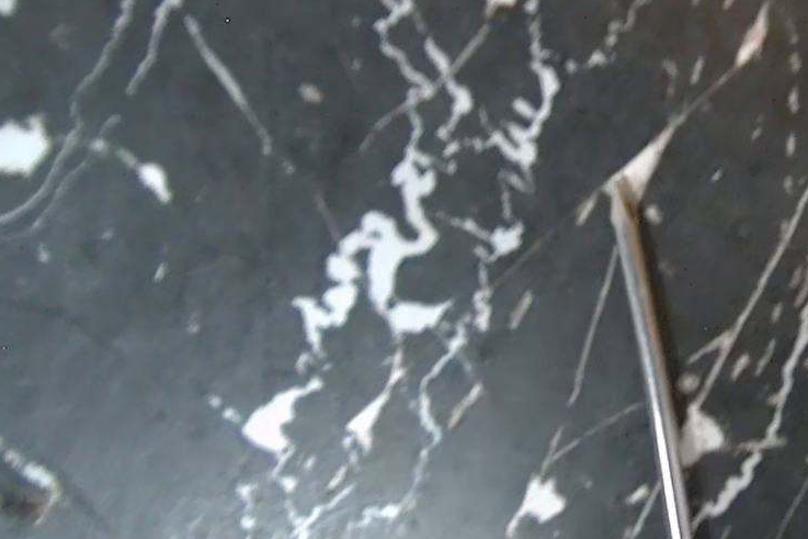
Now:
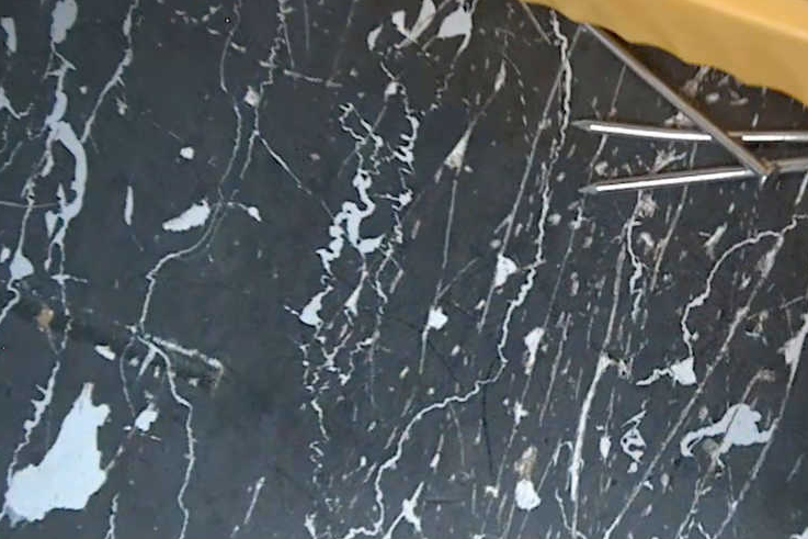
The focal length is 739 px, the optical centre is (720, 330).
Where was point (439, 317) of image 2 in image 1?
[547, 499]
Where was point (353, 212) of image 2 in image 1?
[386, 238]
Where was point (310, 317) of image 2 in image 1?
[267, 434]
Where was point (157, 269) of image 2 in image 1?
out of view
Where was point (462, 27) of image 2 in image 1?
out of view
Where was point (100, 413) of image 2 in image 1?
out of view
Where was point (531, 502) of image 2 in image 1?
out of view
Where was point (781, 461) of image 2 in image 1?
out of view
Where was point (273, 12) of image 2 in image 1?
out of view
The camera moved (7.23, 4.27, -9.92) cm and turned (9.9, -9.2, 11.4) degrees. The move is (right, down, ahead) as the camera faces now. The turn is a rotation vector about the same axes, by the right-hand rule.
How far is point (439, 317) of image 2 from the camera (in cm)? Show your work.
Same point in image 1: (547, 499)
Lens distortion: small, but non-square pixels can throw off triangulation
Depth by eye ~ 19.3 cm
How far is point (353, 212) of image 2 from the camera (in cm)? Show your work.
Same point in image 1: (386, 238)
Lens distortion: small, but non-square pixels can throw off triangulation
Depth by eye ~ 20.0 cm
